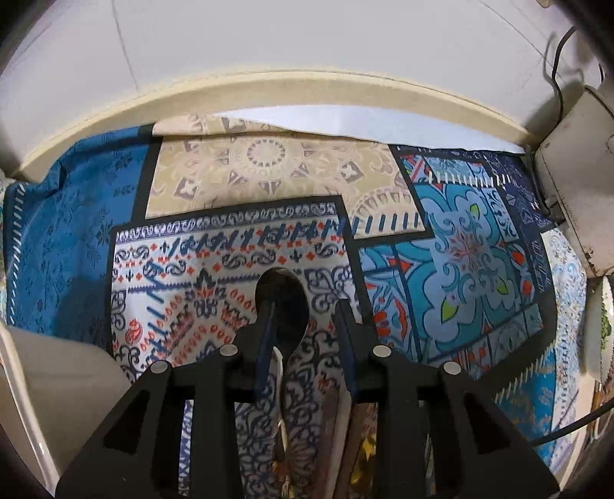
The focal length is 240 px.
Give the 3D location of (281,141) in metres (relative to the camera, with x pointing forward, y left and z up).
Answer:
(0.180, 0.021, 0.087)

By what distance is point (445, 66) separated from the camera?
0.156m

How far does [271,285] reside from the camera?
13.2 cm

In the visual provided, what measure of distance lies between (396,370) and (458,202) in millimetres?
173

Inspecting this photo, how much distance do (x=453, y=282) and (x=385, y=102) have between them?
6.83 inches

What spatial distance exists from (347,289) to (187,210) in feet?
0.391

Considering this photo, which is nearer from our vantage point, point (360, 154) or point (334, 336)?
point (334, 336)

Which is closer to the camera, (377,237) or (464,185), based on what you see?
(377,237)

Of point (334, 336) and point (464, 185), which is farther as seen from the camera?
point (464, 185)

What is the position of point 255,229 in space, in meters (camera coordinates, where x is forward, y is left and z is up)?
(0.148, 0.033, 0.011)

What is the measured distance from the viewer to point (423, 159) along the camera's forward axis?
0.629 ft

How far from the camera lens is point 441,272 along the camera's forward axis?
15.0 centimetres

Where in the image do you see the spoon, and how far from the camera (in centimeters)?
[282,307], 12.6 centimeters

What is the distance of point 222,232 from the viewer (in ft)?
0.476

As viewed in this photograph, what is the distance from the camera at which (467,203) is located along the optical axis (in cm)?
17.9

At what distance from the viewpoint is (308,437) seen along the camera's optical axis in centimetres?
10.3

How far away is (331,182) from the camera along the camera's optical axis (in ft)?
0.552

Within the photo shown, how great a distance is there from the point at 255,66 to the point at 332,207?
0.454ft
